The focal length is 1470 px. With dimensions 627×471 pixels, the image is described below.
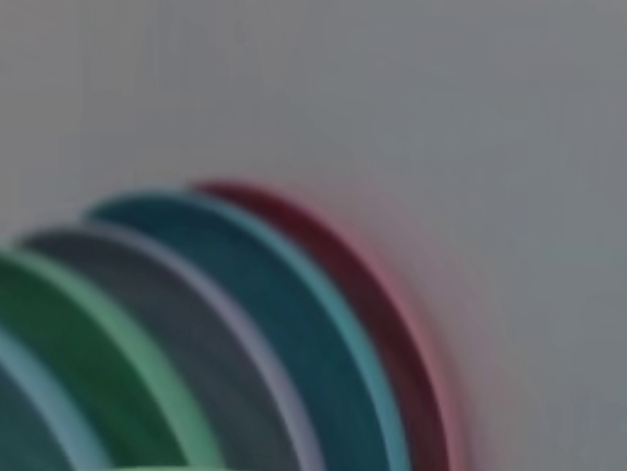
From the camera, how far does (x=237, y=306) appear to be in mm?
450

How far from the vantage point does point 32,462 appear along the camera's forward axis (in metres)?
0.38

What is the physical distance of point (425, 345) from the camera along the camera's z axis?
1.576ft

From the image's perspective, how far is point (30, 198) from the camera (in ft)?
2.06

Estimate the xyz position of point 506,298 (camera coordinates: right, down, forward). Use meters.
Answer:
(0.061, 0.020, 0.467)

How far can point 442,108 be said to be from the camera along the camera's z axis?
1.537 feet

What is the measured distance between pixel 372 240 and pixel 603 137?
102 mm

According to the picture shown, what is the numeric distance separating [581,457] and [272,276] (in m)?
0.11

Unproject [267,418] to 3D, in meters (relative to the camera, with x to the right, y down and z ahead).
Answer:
(-0.014, 0.054, 0.432)

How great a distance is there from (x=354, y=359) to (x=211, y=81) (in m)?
0.14

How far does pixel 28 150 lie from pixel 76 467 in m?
0.27

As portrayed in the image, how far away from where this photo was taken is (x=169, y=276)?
45.6 centimetres

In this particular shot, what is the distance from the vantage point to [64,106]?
1.966 feet

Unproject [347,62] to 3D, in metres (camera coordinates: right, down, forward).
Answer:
(0.011, -0.057, 0.492)

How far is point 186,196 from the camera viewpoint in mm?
502

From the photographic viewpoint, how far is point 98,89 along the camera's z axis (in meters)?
0.58
